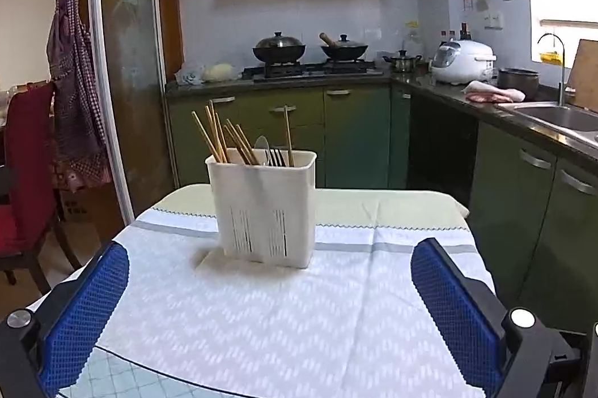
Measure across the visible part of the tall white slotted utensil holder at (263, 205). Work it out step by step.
Real span ≈ 14.0 cm
Opposite edges: (215, 207), (314, 209)
Span in pixels = √((314 − 215)² + (209 − 207)²) = 99 px
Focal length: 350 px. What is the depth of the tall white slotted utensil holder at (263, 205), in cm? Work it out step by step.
Depth = focal length × real span ÷ span in pixels = 350 × 14.0 ÷ 99 = 49.5 cm
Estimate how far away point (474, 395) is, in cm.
23.0
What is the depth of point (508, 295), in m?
0.852
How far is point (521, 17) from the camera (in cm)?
129.0
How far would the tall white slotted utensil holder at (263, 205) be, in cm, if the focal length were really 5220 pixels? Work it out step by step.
Depth = focal length × real span ÷ span in pixels = 5220 × 14.0 ÷ 99 = 738.2 cm
